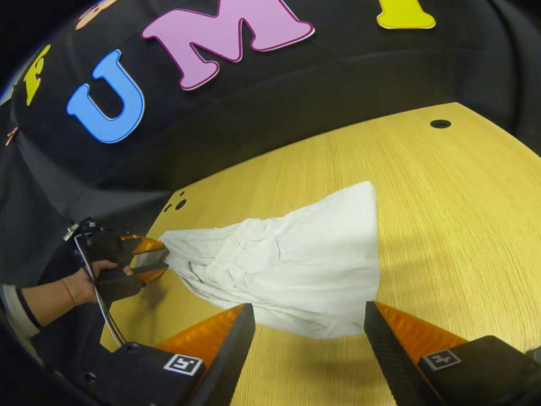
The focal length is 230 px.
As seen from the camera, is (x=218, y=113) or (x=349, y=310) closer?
(x=349, y=310)

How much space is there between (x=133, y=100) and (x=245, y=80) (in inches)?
13.83

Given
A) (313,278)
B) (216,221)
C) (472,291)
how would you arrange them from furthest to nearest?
1. (216,221)
2. (313,278)
3. (472,291)

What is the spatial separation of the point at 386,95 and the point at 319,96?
18.9cm

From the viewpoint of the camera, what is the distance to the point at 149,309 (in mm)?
435

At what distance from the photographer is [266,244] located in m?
0.391

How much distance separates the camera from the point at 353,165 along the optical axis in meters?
0.466

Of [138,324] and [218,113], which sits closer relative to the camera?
[138,324]

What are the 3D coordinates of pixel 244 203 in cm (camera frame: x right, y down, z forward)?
(-6.8, 0.0, 58.2)

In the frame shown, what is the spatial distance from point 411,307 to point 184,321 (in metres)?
0.380

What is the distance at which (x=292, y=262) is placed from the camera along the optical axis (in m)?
0.335

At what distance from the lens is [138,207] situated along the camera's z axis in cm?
91.1

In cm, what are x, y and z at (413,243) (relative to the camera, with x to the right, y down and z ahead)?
(19.2, 6.1, 25.8)

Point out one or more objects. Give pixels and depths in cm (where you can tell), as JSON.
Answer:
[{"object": "striped sleeve", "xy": [14, 311]}, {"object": "trousers", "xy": [299, 269], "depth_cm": 31.8}]

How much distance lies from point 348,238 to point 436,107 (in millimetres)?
560

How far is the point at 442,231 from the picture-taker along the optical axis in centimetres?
24.1

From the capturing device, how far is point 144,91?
50.8 centimetres

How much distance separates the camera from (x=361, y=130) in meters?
0.569
